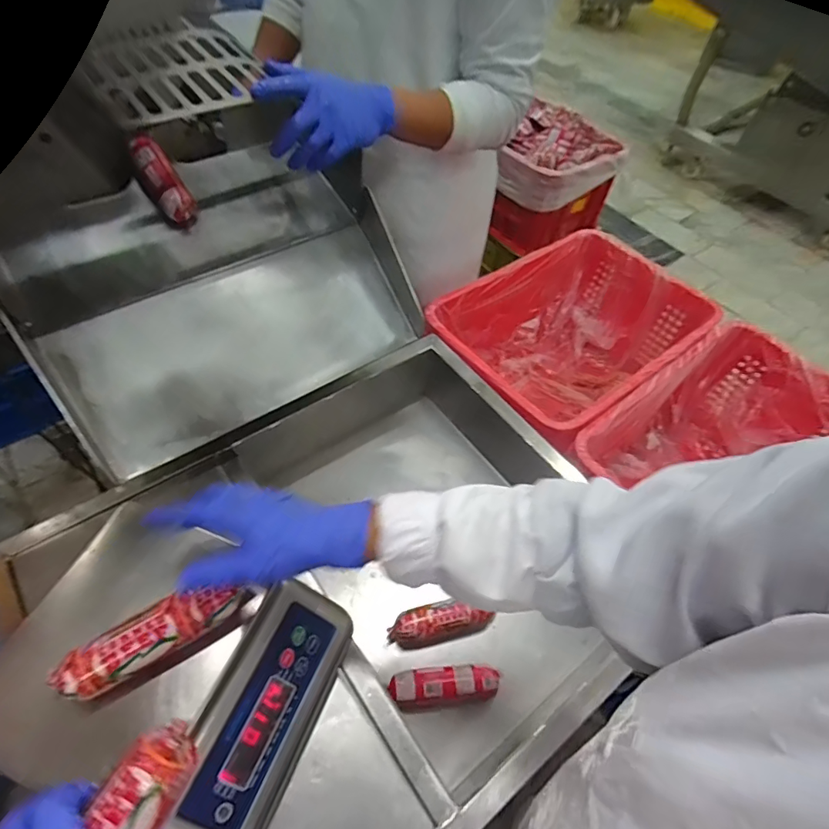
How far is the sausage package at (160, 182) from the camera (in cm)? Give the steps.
Edges: (132, 138), (190, 228)
Physical span ≈ 14.4 cm
Span in the image = √((190 - 132)² + (228 - 138)²) = 107 px
Focal length ≈ 480 px
Distance from the camera = focal length × physical span / span in the image = 480 × 14.4 / 107 = 64.6 cm
